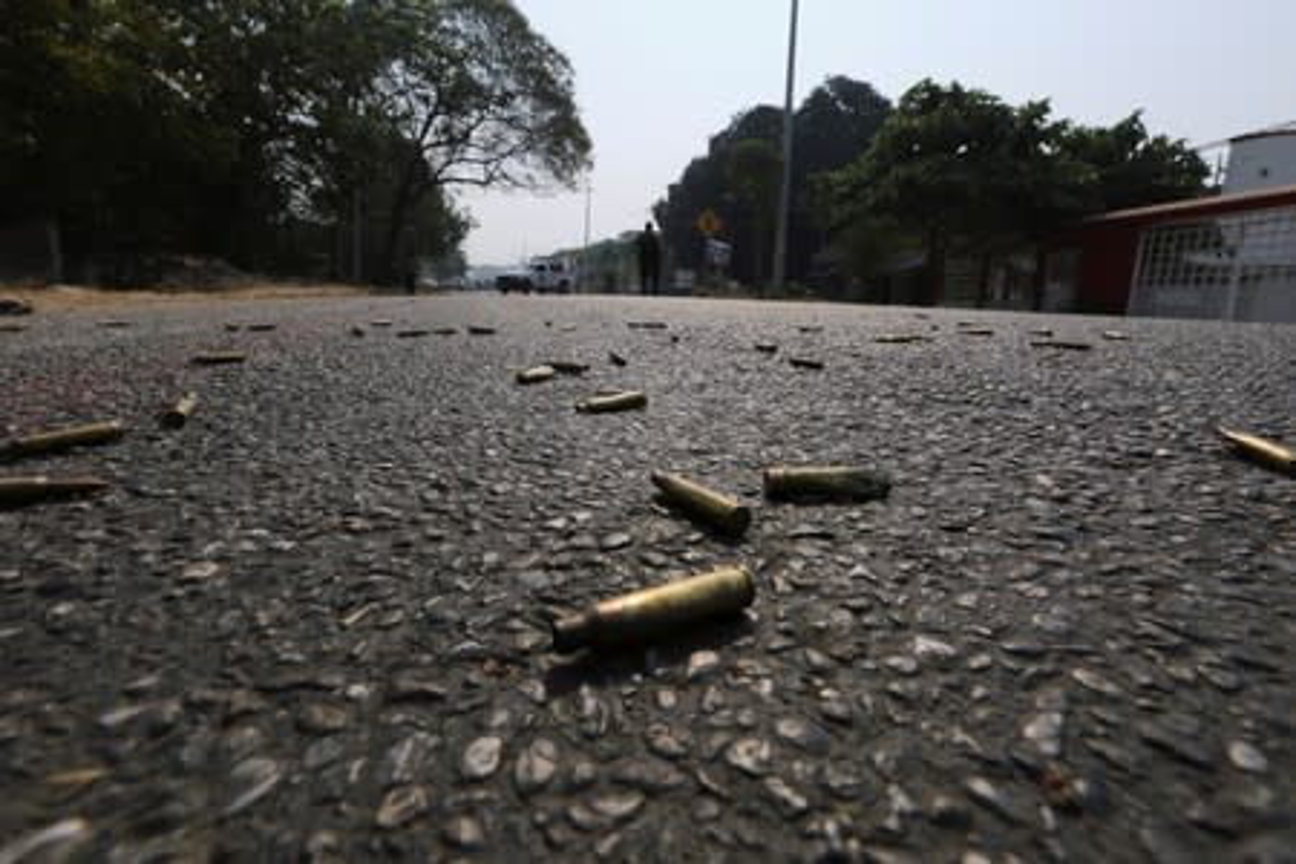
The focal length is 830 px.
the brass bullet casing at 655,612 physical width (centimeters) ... 1
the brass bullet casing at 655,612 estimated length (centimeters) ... 4
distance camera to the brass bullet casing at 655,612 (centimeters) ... 17
